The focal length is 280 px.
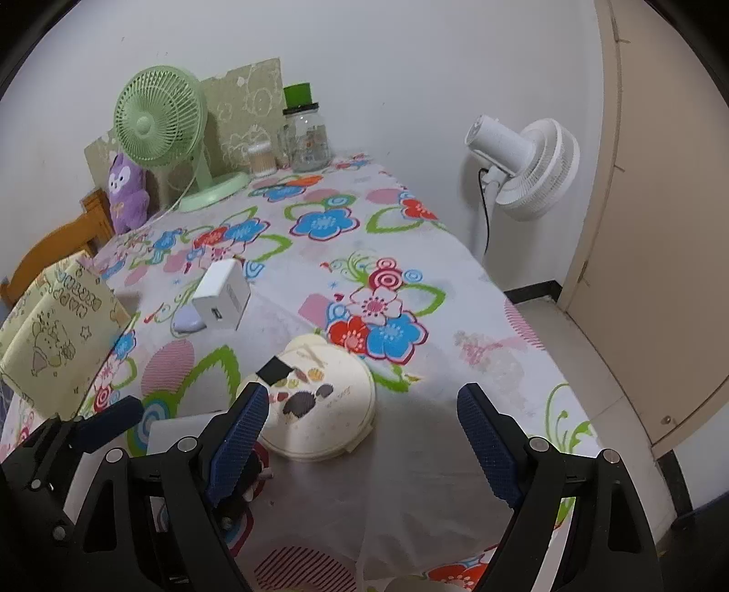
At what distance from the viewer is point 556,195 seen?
444mm

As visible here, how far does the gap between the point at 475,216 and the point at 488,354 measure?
0.773 meters

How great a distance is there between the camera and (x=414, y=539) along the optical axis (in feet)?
0.302

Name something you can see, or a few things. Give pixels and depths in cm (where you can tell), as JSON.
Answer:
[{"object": "white floor fan", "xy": [524, 169], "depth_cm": 49.6}, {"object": "wooden chair", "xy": [55, 246]}]

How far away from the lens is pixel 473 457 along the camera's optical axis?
117 mm

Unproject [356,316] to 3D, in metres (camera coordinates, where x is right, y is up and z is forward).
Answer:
(-0.003, -0.003, 0.197)

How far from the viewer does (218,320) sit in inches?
7.70

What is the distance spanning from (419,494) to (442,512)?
0.048 feet

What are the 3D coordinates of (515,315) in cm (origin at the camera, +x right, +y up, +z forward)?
(11.0, -0.3, 18.1)

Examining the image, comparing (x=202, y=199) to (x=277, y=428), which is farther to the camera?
(x=202, y=199)

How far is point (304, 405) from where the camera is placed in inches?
5.62

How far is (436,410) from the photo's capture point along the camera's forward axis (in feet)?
0.458

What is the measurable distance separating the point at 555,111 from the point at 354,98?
2.125ft

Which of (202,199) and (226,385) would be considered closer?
(226,385)

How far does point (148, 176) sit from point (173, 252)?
0.429m

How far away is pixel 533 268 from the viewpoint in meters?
1.014

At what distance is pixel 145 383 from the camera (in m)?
0.172
